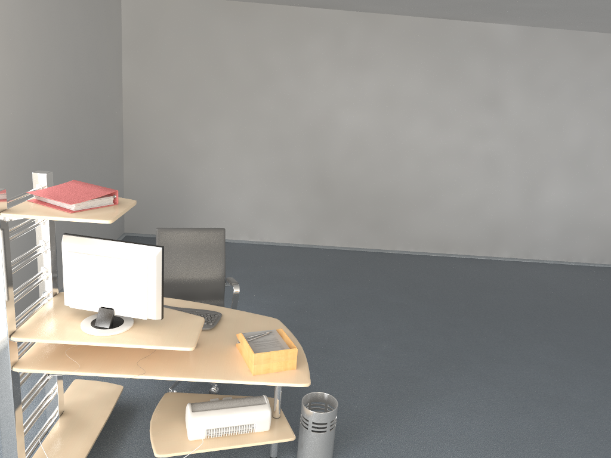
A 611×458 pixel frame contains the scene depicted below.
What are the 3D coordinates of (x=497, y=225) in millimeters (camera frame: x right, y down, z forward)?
(2587, -52, 7114)

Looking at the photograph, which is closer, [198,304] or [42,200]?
[42,200]

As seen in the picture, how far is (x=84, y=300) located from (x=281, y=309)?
267 cm

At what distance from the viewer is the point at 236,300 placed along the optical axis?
3538 millimetres

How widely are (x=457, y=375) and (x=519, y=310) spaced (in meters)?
1.76

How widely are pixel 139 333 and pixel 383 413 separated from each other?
184 centimetres

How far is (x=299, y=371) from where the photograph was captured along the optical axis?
2.62m

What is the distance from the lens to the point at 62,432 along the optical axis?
294cm

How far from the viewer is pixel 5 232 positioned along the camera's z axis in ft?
7.61

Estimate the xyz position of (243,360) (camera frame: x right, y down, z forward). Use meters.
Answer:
(-0.31, 0.67, 2.68)

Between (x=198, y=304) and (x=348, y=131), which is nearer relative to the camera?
(x=198, y=304)

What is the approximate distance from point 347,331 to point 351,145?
285cm

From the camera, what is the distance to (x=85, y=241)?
8.37 ft

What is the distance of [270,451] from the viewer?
9.99 ft

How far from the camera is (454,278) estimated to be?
6330 mm

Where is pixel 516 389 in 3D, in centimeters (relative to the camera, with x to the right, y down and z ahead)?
(160, 122, 401)

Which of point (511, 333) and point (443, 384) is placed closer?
point (443, 384)

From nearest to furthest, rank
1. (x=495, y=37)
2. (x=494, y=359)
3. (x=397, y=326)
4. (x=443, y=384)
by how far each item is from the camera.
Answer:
1. (x=443, y=384)
2. (x=494, y=359)
3. (x=397, y=326)
4. (x=495, y=37)

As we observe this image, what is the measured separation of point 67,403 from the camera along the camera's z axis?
3.20 m

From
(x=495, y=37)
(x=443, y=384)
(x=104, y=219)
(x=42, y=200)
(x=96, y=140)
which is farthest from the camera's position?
(x=495, y=37)

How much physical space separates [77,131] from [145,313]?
3.34m

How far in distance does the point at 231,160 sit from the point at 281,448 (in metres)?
4.31

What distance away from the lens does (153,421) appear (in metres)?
2.87
